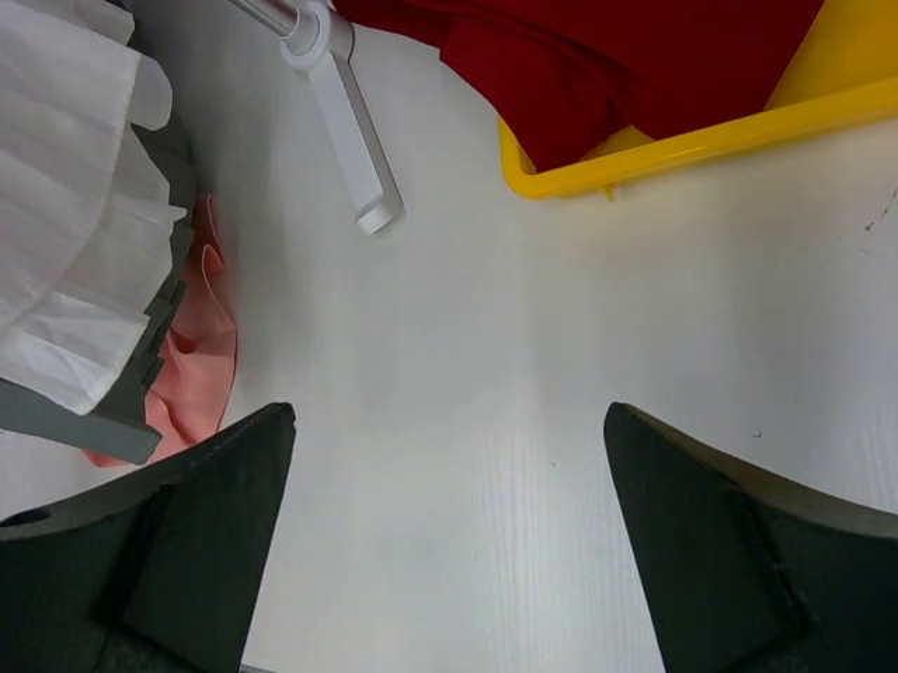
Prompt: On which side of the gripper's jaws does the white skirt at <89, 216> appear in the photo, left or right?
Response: left

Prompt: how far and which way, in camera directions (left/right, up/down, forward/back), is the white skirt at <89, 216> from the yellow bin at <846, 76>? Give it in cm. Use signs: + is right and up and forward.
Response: -41.9, -6.6, 3.3

